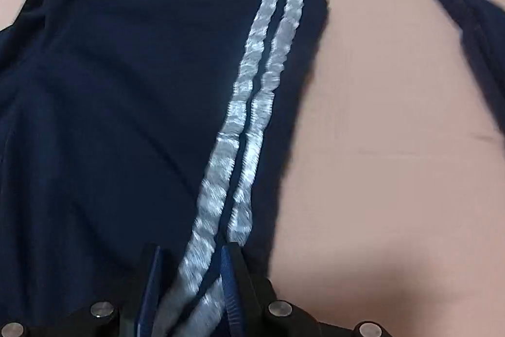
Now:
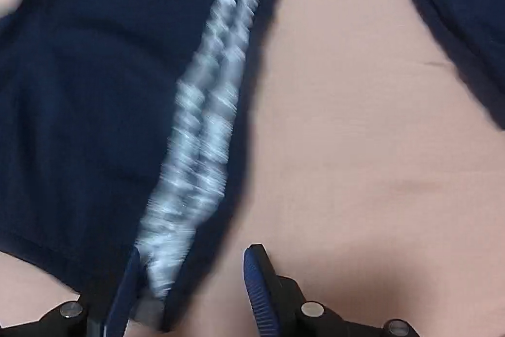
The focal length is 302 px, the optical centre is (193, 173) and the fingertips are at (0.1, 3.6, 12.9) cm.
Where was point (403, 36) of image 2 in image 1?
[453, 98]
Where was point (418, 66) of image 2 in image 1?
[467, 139]
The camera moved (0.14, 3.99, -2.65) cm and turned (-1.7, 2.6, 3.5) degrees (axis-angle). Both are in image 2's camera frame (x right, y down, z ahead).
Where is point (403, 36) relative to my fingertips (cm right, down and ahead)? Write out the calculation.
Match in image 1: (453, 98)
Lens distortion: too large to triangulate
Depth ≈ 17.1 cm
Right of the camera ≈ 16.1 cm
Down from the camera ≈ -10.5 cm
From the fingertips = (right, down, depth) − fingertips = (16.1, -10.5, 17.1) − (0.1, 3.6, 12.9) = (16.0, -14.1, 4.2) cm
Would closing now pinch that exact spot? no
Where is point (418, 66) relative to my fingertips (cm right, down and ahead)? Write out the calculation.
Match in image 1: (467, 139)
Lens distortion: too large to triangulate
Depth ≈ 16.2 cm
Right of the camera ≈ 16.2 cm
Down from the camera ≈ -7.7 cm
From the fingertips = (right, down, depth) − fingertips = (16.2, -7.7, 16.2) − (0.1, 3.6, 12.9) = (16.1, -11.3, 3.3) cm
Would closing now pinch that exact spot? no
